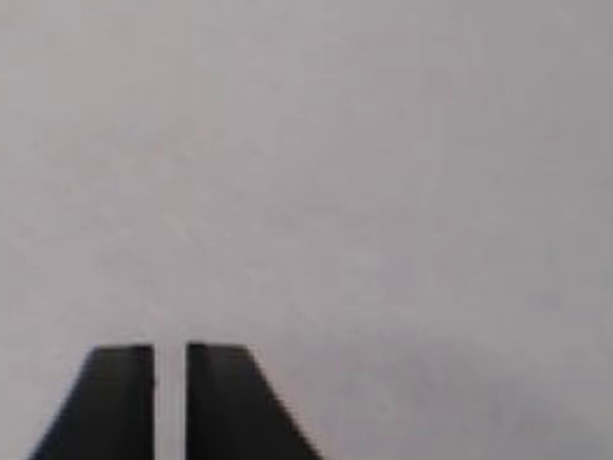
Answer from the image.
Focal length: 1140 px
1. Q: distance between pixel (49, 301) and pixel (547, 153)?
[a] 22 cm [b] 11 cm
b
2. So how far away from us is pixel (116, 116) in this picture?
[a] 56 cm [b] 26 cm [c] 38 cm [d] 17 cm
b
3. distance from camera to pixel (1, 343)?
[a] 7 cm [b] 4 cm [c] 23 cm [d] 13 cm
c
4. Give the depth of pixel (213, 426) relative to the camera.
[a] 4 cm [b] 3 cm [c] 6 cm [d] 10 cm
d
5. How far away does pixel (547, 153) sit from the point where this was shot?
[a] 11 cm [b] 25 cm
b
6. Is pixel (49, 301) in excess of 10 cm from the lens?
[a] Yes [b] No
a
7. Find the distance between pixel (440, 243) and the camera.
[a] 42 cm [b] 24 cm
b
